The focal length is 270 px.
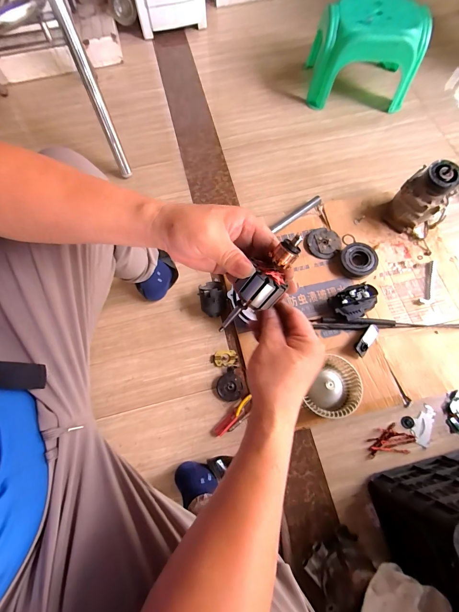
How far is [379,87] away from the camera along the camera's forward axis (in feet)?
3.840

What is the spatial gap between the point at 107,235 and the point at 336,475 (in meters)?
0.721

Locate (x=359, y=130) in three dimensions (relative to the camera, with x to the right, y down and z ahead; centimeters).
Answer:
(50.6, -68.4, 107.0)

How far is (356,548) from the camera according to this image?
1.898 ft

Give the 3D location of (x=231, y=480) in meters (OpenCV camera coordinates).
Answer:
(0.002, 0.154, 0.242)

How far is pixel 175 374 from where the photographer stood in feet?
2.457

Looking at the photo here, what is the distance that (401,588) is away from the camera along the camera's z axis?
44.7 centimetres

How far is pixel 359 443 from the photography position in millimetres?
688

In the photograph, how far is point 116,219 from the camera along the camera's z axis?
0.931ft

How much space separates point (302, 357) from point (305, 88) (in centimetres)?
132.2

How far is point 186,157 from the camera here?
998 mm

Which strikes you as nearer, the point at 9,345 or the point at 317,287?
the point at 9,345

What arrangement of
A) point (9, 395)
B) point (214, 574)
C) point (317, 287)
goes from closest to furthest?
1. point (214, 574)
2. point (9, 395)
3. point (317, 287)

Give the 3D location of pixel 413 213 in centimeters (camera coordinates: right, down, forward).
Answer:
(54.4, -27.4, 80.9)

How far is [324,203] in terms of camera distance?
922mm

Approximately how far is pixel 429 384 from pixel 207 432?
0.576m

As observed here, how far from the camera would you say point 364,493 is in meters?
0.650

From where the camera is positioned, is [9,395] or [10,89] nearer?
[9,395]

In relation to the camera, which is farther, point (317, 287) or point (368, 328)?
point (317, 287)

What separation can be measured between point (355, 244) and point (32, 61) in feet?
4.571

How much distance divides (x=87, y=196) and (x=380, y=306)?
0.776 metres

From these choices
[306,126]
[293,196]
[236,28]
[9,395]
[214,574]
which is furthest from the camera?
[236,28]

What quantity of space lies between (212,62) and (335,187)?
0.828 m
